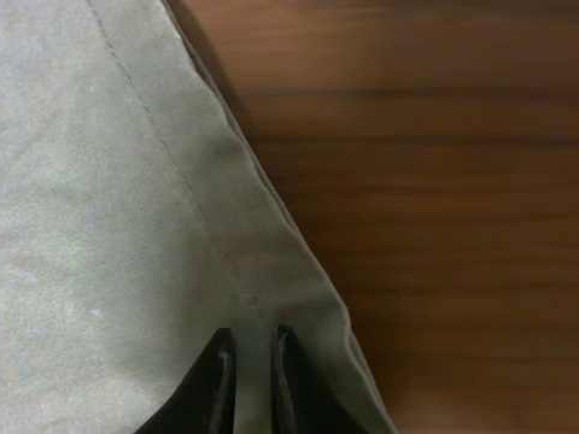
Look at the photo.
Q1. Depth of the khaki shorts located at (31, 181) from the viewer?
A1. 8.5 centimeters

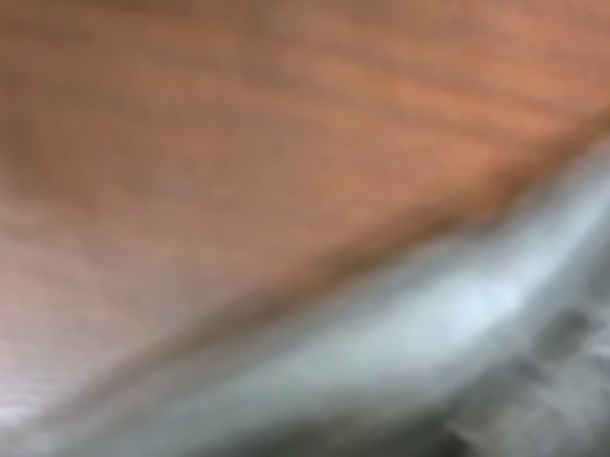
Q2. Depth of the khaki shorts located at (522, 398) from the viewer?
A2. 21.5 centimeters

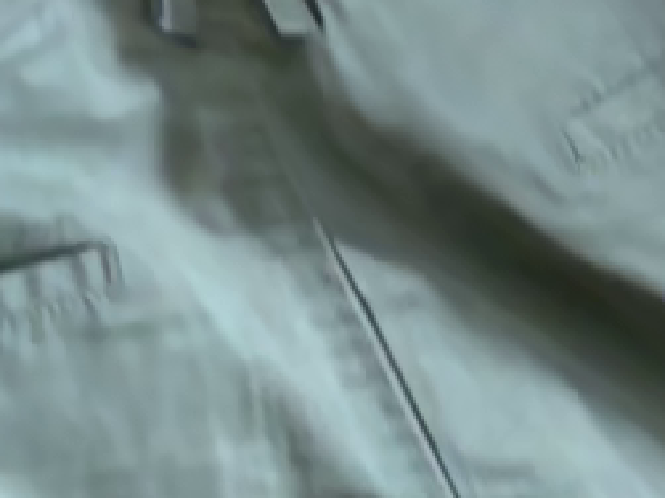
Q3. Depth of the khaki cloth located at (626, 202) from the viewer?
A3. 18.9 centimeters

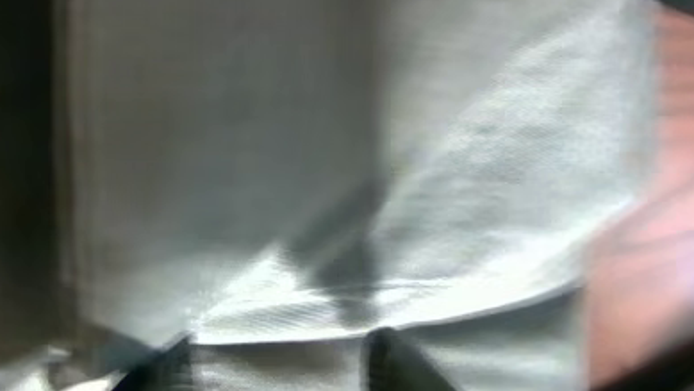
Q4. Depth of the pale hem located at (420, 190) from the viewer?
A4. 13.7 centimeters

